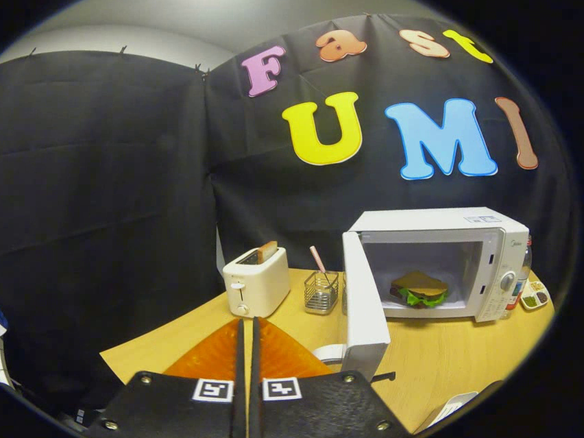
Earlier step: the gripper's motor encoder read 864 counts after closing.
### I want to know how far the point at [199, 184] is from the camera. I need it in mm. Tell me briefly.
980 mm or so.

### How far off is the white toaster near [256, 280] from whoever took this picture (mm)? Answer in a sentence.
Its depth is about 502 mm.

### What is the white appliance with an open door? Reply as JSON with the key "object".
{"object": "microwave"}

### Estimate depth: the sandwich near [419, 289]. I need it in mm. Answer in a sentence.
Its depth is about 403 mm.

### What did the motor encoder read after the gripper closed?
The motor encoder read 864 counts.

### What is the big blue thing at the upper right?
It is a letter M.

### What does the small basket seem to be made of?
The small basket seems to be made of metal wire.

